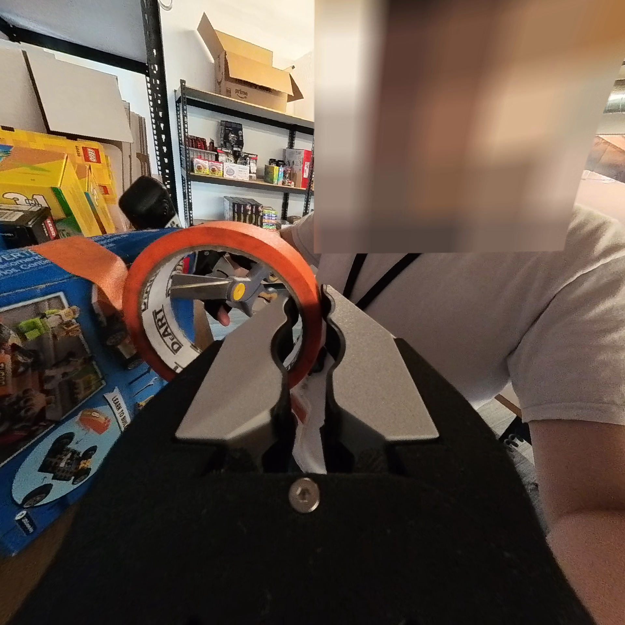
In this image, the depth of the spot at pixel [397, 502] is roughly 49 mm.
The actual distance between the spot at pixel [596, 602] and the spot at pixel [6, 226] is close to 477 mm.
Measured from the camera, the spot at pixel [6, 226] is 225 mm away.
